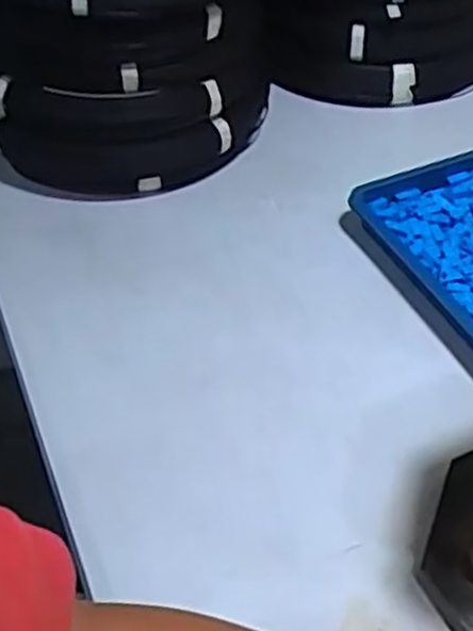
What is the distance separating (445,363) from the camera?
640 mm

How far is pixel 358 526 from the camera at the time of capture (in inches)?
21.47

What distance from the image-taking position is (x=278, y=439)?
596 millimetres

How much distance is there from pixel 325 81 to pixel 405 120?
0.341 feet

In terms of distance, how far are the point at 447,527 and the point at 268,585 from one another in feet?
0.393

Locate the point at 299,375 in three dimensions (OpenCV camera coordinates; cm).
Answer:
(5.0, 4.7, 63.6)

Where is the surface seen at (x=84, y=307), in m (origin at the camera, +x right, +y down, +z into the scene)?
(-0.127, -0.007, 0.688)

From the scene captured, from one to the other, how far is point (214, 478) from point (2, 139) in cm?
37.9

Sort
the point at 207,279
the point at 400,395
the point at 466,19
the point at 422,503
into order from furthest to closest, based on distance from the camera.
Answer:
the point at 466,19, the point at 207,279, the point at 400,395, the point at 422,503

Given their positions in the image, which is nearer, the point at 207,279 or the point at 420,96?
the point at 207,279

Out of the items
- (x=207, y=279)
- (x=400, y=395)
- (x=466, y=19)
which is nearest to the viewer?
(x=400, y=395)

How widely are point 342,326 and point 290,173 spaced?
0.208 metres

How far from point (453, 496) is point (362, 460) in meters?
0.067

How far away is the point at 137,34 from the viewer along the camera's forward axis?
2.101 ft

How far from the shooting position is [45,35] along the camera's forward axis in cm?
65.1

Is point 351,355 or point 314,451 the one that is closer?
point 314,451

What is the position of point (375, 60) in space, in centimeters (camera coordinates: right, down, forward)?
(15.1, -27.6, 85.0)

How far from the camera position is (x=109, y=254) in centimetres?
73.0

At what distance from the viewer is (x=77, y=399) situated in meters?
0.637

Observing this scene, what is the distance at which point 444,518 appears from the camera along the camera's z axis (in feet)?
1.745

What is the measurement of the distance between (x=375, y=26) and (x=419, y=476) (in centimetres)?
48.5

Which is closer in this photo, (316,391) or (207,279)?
(316,391)

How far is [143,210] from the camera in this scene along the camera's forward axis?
0.774 m
